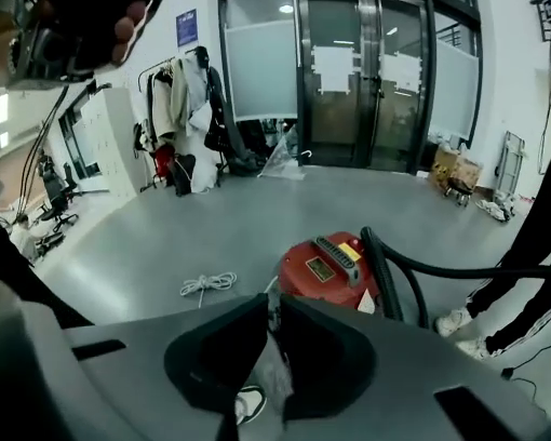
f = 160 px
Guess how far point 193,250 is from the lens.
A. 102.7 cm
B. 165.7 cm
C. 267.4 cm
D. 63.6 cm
A.
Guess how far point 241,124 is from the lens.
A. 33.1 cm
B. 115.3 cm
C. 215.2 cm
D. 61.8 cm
C.
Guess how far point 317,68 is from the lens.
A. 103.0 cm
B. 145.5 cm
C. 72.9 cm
B.
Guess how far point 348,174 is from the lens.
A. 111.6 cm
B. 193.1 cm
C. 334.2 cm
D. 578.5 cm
B.
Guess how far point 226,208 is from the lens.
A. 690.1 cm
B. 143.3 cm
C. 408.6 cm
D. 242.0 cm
B.
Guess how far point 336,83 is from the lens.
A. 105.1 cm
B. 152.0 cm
B.
